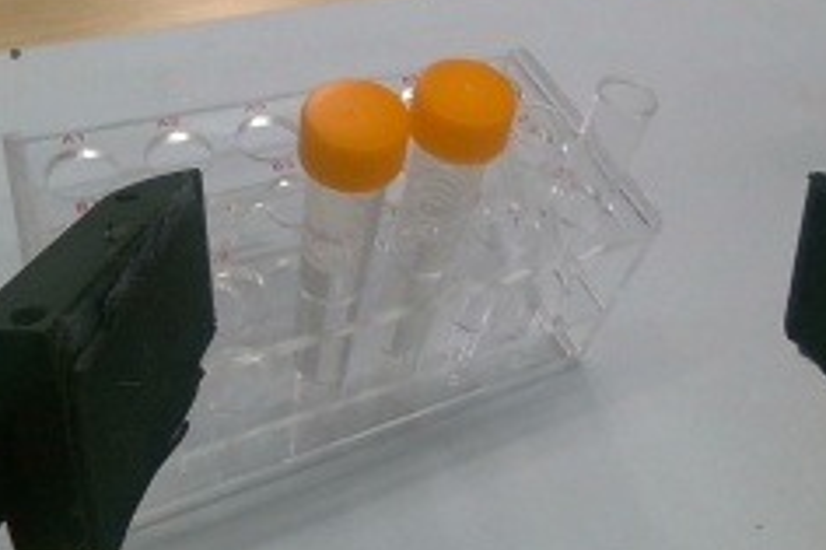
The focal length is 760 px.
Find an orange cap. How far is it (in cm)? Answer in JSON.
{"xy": [355, 117], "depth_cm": 14.3}
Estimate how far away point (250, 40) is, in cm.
34.7
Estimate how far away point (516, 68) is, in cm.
24.2
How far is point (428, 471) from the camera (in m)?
0.224
